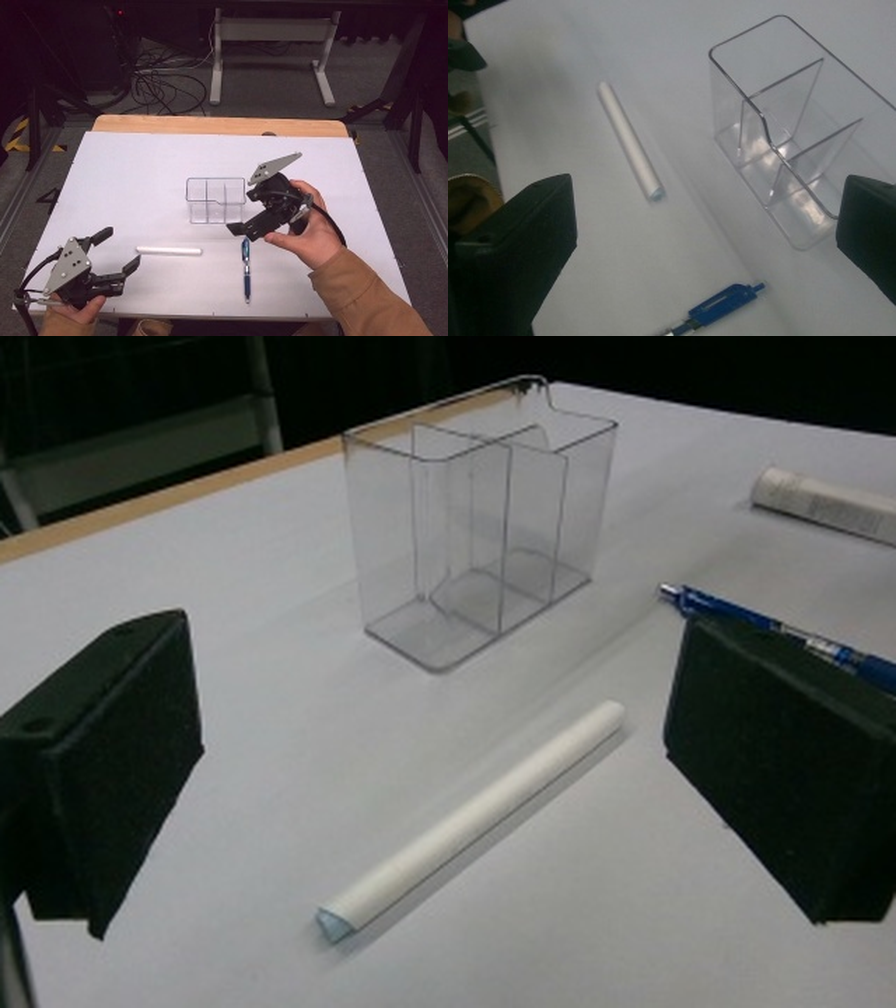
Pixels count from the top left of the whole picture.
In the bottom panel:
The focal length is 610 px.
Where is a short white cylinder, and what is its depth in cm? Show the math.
Location: (838, 505)
Edge pixels: (830, 528), (842, 484)
Span in the image = sqrt((842 - 830)^2 + (528 - 484)^2) = 46 px
Physical span: about 2.7 cm
Depth = focal length * physical span / span in the image = 610 * 2.7 / 46 = 35.8 cm
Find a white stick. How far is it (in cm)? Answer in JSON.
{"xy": [474, 818], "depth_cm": 21.2}
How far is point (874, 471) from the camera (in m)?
0.437
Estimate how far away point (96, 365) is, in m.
1.809
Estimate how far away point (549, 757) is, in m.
0.230
